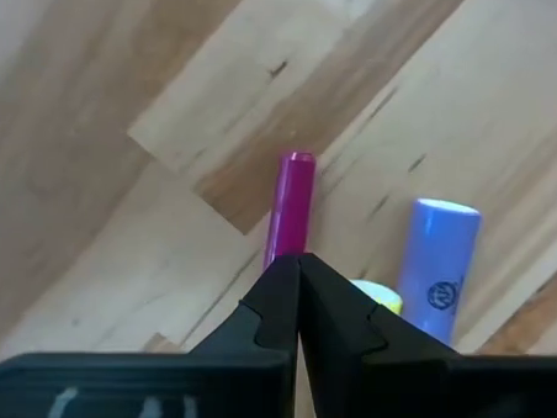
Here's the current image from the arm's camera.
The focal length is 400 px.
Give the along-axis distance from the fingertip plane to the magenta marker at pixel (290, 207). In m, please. Roughly 0.008 m ahead of the tips.
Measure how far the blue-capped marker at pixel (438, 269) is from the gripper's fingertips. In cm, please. Approximately 3.9 cm.
